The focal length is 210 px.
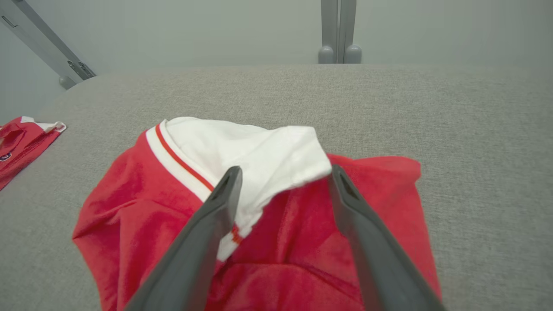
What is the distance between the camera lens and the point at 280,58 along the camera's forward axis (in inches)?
23.73

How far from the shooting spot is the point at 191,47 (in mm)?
654

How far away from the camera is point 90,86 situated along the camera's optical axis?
398 millimetres

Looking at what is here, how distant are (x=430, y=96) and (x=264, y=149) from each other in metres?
0.194

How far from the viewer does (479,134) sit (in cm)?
17.8

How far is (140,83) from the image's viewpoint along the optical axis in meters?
0.353

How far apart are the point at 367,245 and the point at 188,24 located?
0.713m

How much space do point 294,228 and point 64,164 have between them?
31.1 cm

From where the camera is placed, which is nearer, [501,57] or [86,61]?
[501,57]

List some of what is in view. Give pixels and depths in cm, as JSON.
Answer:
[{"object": "garment", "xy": [142, 194], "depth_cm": 14.3}]

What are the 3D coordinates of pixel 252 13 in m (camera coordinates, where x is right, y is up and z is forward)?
(-0.058, 0.350, 0.523)

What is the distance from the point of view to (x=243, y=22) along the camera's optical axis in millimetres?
547

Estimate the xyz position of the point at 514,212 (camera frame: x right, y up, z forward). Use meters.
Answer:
(0.162, -0.039, 0.138)

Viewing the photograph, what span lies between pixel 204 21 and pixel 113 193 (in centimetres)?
58.7

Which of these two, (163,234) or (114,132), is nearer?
(163,234)

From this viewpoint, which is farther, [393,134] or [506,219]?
[393,134]

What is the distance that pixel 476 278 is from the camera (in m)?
0.122

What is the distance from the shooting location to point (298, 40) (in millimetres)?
549
